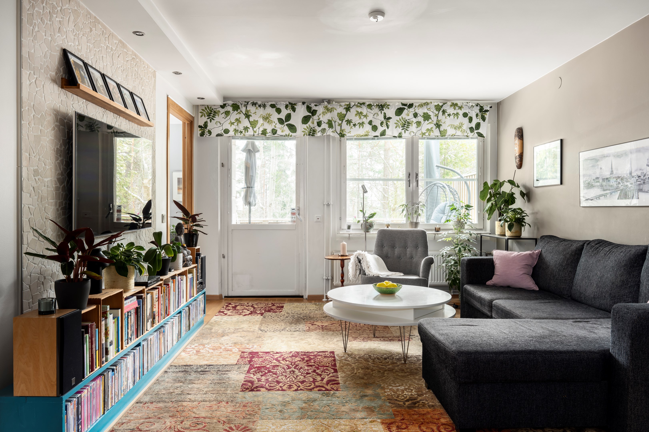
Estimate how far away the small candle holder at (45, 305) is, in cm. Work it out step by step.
Endpoints: (38, 305), (56, 305)
Physical size ≈ 8.1 cm
Apparent size = 56 − 38 = 18 px
Focal length ≈ 470 px
Depth = focal length × physical size / apparent size = 470 × 8.1 / 18 = 211.5 cm
